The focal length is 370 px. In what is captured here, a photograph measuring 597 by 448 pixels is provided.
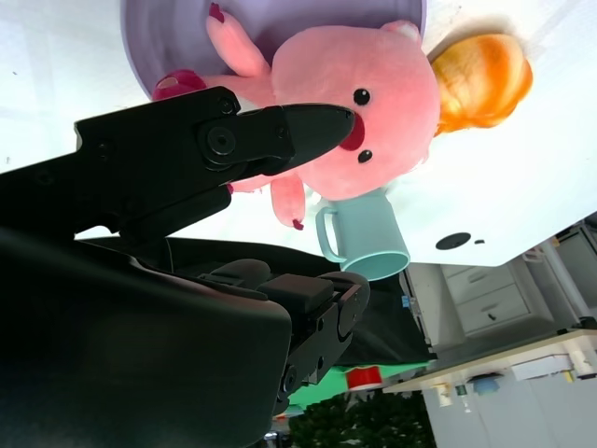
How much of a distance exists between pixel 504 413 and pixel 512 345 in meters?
0.53

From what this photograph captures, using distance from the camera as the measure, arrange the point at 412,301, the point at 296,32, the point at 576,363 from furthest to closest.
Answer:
the point at 576,363 > the point at 412,301 > the point at 296,32

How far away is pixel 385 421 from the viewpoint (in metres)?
4.06

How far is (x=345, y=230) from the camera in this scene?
40.4 centimetres

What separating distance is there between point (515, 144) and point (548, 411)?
6.232 feet

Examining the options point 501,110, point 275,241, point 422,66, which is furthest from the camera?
point 275,241

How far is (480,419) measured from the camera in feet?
6.59

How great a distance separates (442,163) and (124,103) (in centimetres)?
33.4

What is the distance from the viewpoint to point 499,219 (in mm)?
556

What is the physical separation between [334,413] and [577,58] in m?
4.26

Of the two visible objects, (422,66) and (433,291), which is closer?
(422,66)

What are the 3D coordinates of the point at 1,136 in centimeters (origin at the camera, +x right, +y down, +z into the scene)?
(-26.6, -8.0, 32.3)

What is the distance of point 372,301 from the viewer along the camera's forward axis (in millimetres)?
986

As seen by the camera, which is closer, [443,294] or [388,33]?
[388,33]

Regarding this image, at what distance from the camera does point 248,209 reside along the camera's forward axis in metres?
0.46

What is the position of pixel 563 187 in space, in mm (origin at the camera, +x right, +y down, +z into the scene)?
(361, -55, 500)

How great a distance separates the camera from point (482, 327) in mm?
1753

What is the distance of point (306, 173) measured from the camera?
9.40 inches

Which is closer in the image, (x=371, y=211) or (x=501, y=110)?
(x=501, y=110)

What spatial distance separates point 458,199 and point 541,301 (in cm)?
146.6

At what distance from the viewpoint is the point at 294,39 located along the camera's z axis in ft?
0.74

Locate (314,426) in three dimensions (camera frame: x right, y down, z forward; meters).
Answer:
(0.146, 2.133, 3.910)

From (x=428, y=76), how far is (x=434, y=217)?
334 millimetres
